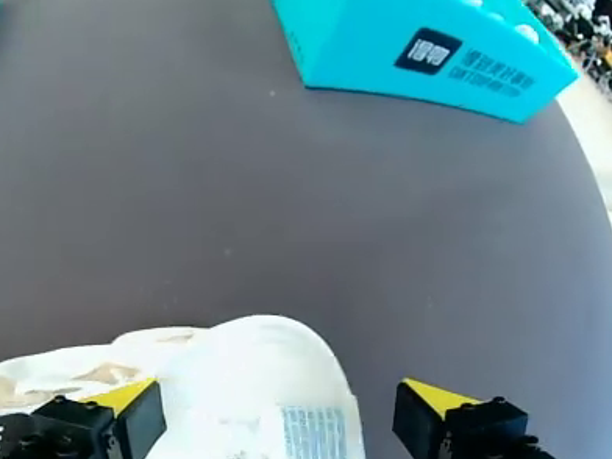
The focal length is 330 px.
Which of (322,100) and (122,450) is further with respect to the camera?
(322,100)

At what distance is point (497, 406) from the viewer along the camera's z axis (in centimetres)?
7.1

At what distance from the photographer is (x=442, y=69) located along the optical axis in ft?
0.945

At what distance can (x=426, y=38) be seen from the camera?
0.244 m

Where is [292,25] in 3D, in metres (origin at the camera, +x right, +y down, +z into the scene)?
(-0.009, -0.209, 0.290)

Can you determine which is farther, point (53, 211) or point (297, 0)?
point (297, 0)

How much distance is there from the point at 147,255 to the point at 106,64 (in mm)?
196

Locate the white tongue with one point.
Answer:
[228,411]

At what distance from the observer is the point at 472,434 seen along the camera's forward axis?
61 millimetres

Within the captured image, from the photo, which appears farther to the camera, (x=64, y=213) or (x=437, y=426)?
(x=64, y=213)

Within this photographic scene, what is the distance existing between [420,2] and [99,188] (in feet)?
0.929

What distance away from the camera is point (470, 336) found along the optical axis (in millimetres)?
255

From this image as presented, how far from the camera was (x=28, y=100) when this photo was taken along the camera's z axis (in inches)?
8.06

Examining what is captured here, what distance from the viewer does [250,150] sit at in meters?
0.249

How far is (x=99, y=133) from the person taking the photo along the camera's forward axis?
0.710 feet

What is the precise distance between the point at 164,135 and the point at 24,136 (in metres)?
0.132

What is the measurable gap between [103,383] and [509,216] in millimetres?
407

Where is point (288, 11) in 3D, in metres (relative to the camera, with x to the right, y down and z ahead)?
(-0.014, -0.233, 0.295)
